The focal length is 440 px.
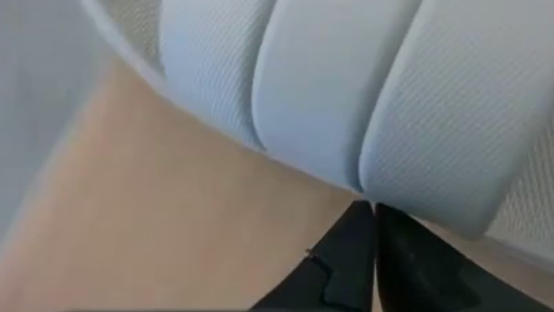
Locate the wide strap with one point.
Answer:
(363, 159)

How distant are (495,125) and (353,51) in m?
0.032

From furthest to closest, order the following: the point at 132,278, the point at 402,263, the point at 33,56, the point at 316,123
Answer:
1. the point at 33,56
2. the point at 132,278
3. the point at 316,123
4. the point at 402,263

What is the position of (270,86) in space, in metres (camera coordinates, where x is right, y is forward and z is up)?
(-0.001, 0.098, 0.015)

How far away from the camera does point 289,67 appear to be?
0.094 metres

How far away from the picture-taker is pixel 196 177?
14.4cm

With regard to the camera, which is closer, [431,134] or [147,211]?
[431,134]

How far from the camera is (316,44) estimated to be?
90mm

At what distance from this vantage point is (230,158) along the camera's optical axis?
14.4cm

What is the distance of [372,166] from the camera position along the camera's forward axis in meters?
0.095

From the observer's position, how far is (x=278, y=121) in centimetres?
10.1

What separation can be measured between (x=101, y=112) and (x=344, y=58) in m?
0.090

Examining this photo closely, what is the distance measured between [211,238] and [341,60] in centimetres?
7.7

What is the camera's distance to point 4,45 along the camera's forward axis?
3.744ft

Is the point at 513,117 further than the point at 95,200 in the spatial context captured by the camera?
No

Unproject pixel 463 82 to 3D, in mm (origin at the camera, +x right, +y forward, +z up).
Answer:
(37, 83, 14)

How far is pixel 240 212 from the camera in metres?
0.142
